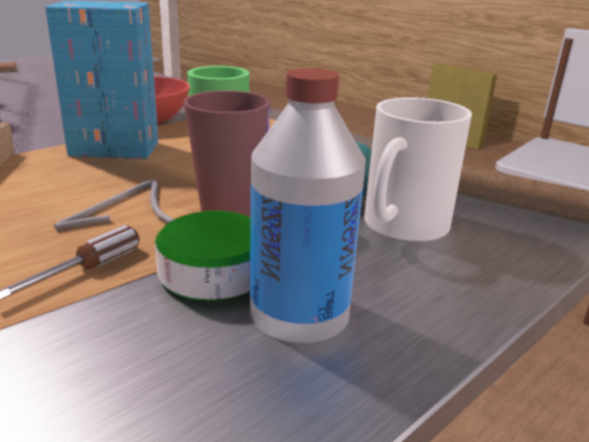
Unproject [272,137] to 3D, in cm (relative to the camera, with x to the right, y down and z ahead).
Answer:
(-1.3, -4.8, 33.1)

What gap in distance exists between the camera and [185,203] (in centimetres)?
54.9

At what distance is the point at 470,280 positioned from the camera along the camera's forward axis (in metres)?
0.447

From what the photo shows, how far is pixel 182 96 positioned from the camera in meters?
0.751

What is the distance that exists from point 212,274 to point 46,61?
921 millimetres

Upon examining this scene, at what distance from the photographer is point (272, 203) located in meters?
0.332

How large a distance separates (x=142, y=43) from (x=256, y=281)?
364 millimetres

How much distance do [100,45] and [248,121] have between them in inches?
9.02

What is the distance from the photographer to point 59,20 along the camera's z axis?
58.4 centimetres

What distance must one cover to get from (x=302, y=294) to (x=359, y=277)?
0.103m

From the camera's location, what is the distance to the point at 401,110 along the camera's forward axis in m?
0.525

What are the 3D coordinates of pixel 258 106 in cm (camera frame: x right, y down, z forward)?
(-3.3, -10.4, 52.1)

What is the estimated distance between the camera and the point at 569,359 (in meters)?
1.768

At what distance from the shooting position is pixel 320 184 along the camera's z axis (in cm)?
32.0

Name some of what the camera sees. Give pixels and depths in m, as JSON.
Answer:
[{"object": "cup", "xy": [225, 146], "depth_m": 0.479}, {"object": "box", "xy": [104, 77], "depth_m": 0.610}, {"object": "can", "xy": [206, 255], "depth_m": 0.391}, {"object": "screwdriver", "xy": [84, 258], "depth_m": 0.423}]
